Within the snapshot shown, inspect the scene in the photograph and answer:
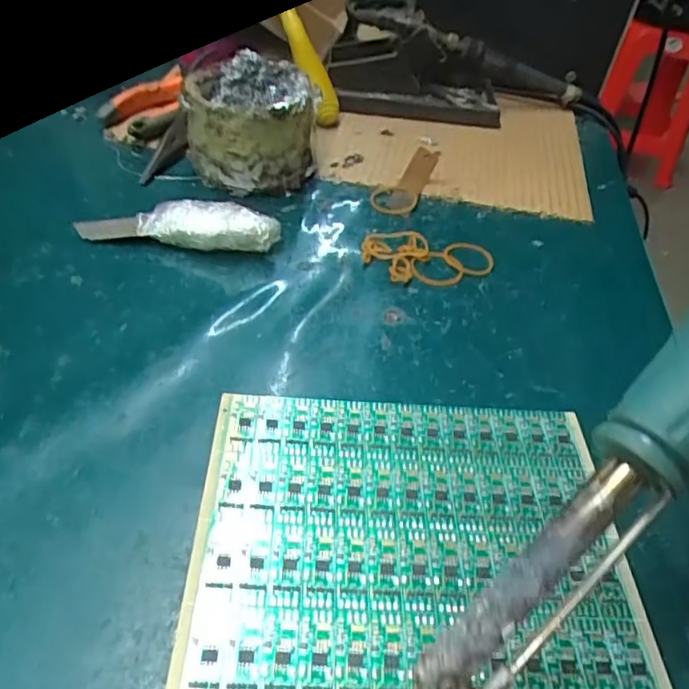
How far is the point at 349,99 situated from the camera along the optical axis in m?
0.510

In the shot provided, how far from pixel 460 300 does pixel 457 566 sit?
6.46 inches

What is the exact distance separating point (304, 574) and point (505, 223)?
0.285 m

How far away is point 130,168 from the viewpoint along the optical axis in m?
0.425

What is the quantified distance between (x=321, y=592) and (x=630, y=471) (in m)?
0.114

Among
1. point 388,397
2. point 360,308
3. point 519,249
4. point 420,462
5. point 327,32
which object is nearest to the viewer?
point 420,462

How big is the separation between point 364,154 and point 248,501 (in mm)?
305

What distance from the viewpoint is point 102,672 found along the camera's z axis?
0.196 meters

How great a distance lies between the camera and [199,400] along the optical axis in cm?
28.4

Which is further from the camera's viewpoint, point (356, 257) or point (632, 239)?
point (632, 239)

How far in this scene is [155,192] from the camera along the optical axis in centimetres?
40.4

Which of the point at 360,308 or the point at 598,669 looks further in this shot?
the point at 360,308

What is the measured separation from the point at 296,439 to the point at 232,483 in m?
0.035

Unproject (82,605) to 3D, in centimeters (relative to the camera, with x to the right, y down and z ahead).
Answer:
(-9.0, 9.0, 21.1)

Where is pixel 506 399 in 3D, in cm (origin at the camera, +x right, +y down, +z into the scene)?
(7.9, 2.7, 29.7)

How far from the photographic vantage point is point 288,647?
0.673 feet

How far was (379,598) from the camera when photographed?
0.721ft

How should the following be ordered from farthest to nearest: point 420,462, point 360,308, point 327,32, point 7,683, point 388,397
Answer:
point 327,32
point 360,308
point 388,397
point 420,462
point 7,683

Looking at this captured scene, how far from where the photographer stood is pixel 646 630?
0.219 meters

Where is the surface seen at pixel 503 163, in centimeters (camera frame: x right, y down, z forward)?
(15.4, -17.6, 59.4)

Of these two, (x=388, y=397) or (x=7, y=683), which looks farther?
(x=388, y=397)

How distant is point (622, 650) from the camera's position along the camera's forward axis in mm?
213

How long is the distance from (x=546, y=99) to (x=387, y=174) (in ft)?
0.761
